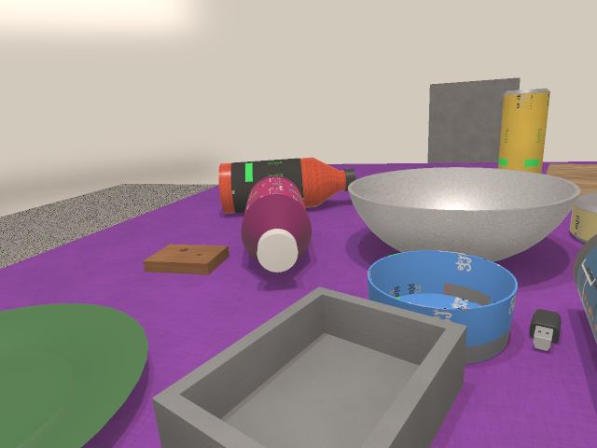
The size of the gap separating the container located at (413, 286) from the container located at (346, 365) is 0.4 centimetres.
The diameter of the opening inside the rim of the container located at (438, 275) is 8.0 centimetres.
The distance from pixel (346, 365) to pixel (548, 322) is 11.6 centimetres.
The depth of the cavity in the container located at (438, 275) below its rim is 3.1 centimetres.
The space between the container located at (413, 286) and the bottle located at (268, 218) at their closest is 6.1 centimetres.
